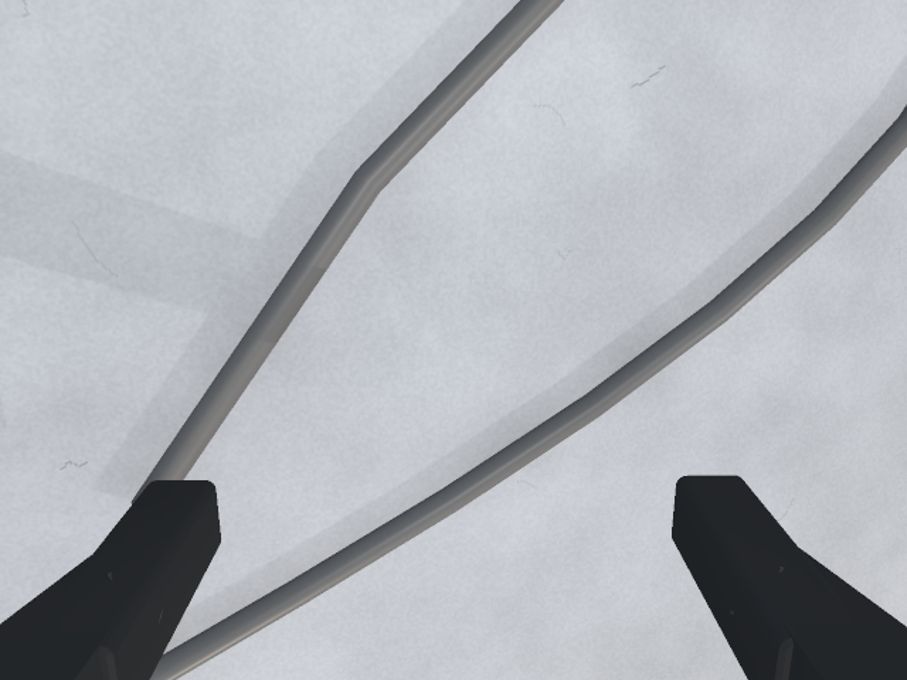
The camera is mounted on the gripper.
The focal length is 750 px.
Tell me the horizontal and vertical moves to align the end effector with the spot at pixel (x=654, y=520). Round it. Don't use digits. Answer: Right four centimetres, then down three centimetres.
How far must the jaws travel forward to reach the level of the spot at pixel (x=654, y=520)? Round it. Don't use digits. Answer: Four centimetres.
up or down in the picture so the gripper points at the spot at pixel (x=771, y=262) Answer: Up.
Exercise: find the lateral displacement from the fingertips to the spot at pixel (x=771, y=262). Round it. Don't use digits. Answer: Right six centimetres.
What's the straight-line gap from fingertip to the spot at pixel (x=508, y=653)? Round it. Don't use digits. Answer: Seven centimetres.
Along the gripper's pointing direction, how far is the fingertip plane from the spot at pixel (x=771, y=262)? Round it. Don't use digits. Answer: Five centimetres.
